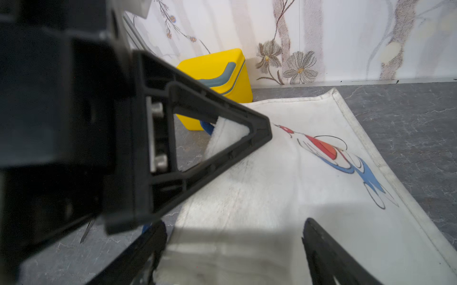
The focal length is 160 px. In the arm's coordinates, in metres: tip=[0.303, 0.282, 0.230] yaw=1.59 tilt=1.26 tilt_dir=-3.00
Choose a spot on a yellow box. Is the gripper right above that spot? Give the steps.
Yellow box: pixel (219, 69)
Where the gripper would land: (281, 277)
Offset right in the picture ≈ -0.051 m
Offset up in the picture ≈ 0.345 m
Picture right, in the arm's axes = (cos(yaw), sin(yaw)) = (cos(1.59), sin(1.59)) = (-0.019, 1.000)
Picture up, in the arm's axes = (-sin(yaw), cos(yaw)) = (-1.000, -0.019)
Move = offset right × picture right + offset up × picture up = -0.051 × (-0.019, 1.000) + 0.345 × (-1.000, -0.019) = (-0.344, -0.058) m
New position = tip + move = (0.303, 0.282) + (-0.344, -0.058) = (-0.041, 0.224) m
Distance to move = √((-0.344)² + (-0.058)²) = 0.349 m
Lined up (within 0.02 m)? 0.349 ≥ 0.02, so no
